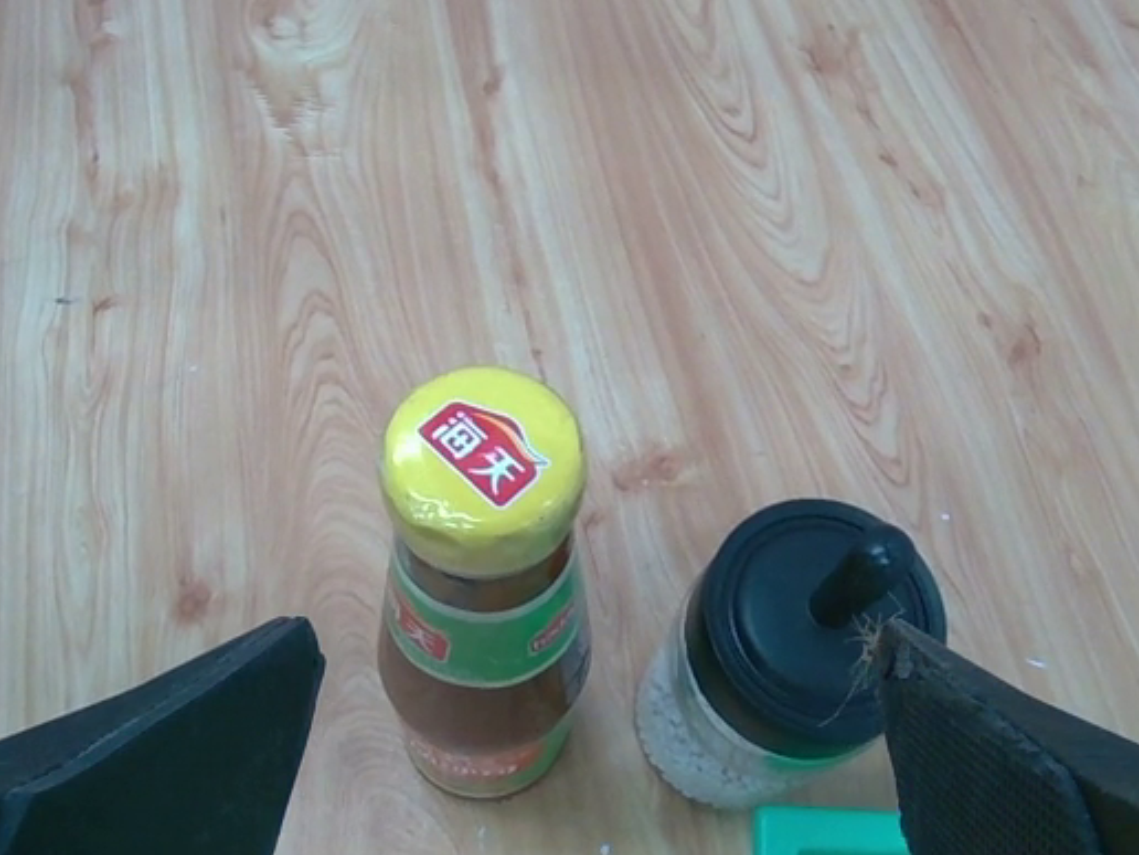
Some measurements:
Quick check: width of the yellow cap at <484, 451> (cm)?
3.1cm

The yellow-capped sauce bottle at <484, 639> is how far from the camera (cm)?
17.8cm

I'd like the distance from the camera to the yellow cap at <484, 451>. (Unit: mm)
148mm

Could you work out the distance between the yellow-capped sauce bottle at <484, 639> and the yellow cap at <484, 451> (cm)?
4.5cm

